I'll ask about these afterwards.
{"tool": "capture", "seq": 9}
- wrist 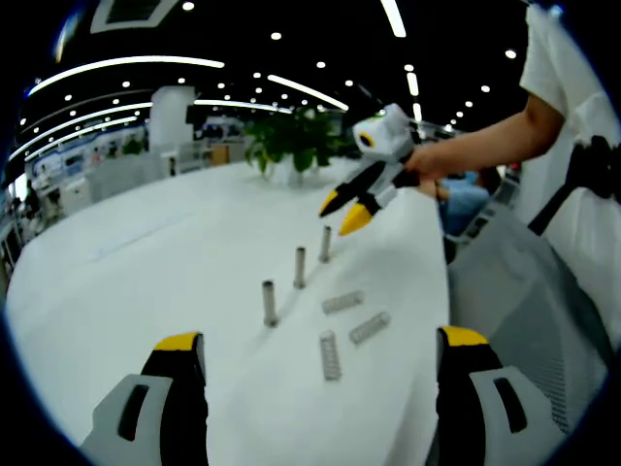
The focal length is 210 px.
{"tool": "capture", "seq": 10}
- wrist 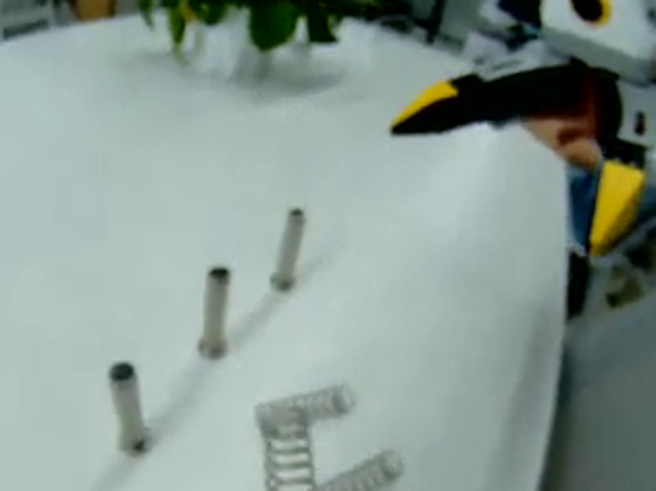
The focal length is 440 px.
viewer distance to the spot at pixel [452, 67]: 139.1 cm.
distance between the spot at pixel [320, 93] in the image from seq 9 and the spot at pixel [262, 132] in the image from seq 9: 539.9 cm.
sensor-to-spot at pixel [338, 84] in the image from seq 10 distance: 77.9 cm.
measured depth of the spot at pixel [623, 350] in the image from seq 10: 28.5 cm.
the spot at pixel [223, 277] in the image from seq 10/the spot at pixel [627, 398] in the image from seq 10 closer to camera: The spot at pixel [223, 277] in the image from seq 10.
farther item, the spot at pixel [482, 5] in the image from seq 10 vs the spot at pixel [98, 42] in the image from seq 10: The spot at pixel [482, 5] in the image from seq 10.
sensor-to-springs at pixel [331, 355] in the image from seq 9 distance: 18.2 cm.
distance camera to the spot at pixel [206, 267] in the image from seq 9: 28.2 cm.
